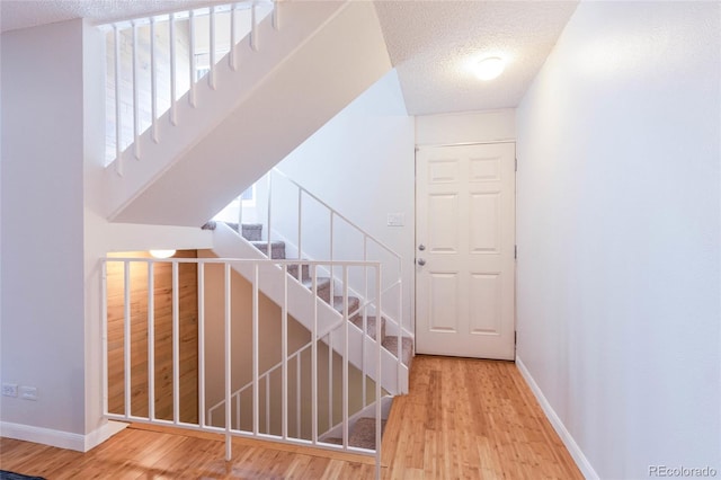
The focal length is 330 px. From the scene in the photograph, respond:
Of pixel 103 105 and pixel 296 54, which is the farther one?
pixel 103 105

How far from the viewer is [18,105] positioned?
1877 millimetres

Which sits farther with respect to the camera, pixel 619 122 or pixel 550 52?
pixel 550 52

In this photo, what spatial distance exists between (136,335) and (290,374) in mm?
1323

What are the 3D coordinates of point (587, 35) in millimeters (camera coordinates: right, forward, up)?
(1088, 1602, 980)

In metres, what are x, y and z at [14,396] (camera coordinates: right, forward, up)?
(-1.98, 1.91, -0.89)

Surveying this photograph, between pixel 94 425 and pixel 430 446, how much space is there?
185 centimetres

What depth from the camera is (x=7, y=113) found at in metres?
1.89

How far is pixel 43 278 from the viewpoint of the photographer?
1.84 meters

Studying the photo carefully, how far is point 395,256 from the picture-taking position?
10.0 feet

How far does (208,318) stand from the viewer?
3256 millimetres

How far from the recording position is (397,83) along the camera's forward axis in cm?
285

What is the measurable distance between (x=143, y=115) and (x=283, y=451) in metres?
2.48

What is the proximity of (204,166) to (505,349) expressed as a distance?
2.90 m

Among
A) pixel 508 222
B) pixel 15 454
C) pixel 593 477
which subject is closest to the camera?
pixel 593 477

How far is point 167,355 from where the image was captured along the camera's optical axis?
2834 millimetres

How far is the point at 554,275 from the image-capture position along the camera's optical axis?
2.04m

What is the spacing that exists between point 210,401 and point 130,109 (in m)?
2.66

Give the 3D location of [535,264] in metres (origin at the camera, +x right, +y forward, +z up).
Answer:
(1.28, 2.45, -0.18)

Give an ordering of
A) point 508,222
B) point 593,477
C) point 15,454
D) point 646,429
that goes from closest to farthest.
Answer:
point 646,429 → point 593,477 → point 15,454 → point 508,222

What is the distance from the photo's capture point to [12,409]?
192cm

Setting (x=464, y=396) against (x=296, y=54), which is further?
(x=464, y=396)

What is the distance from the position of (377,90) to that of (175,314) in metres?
2.70
